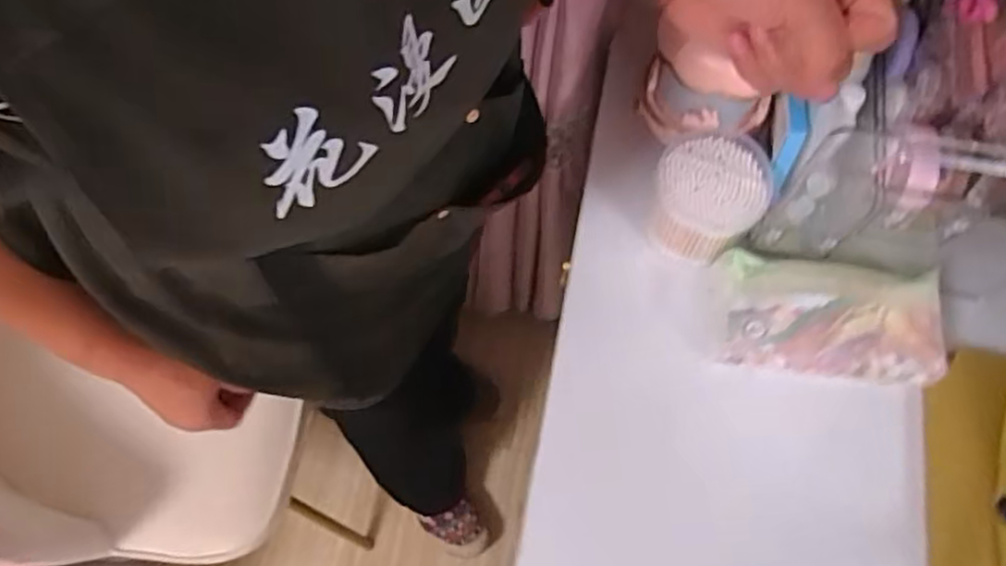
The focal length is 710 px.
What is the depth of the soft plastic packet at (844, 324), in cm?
56.5
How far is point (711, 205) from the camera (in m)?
0.573
